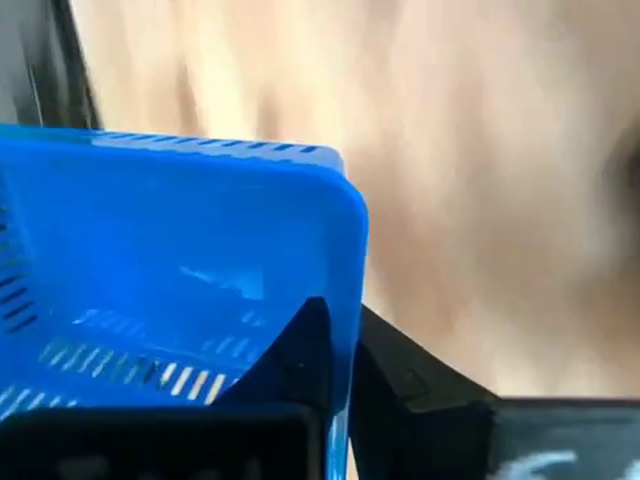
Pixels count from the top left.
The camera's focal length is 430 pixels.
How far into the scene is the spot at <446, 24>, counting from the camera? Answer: Approx. 10.2 in
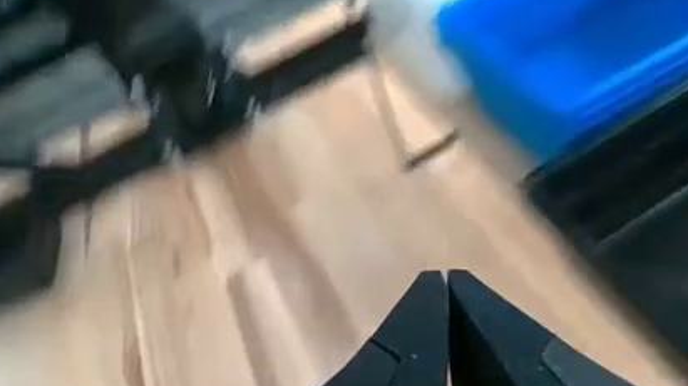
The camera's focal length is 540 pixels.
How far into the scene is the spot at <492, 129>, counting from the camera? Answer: Approx. 12.7 in
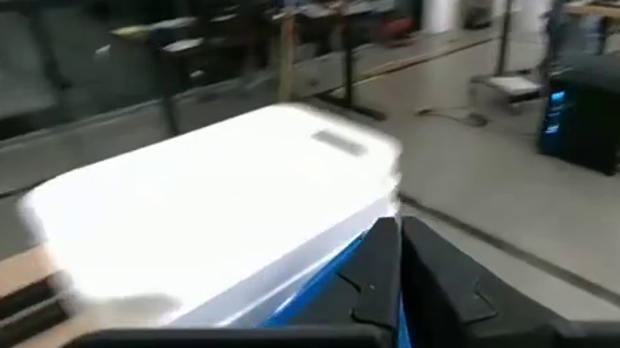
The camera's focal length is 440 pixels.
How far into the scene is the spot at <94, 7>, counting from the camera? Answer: Approx. 132.2 in
